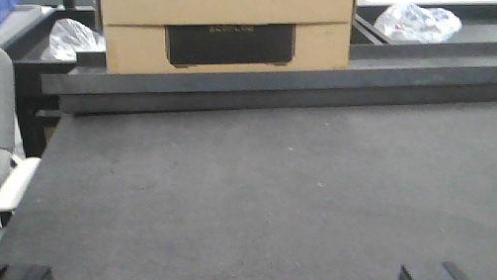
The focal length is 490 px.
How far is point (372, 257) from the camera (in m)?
0.570
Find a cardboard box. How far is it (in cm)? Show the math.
Position in the image: (191, 8)
Edge pixels: (102, 11), (351, 7)
Size in pixels = √((351 − 102)² + (11 − 7)²) = 249 px
Physical size ≈ 44.7 cm
Depth = focal length × physical size ÷ size in pixels = 490 × 44.7 ÷ 249 = 88.0 cm
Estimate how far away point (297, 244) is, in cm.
59.1
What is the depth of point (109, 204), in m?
0.668
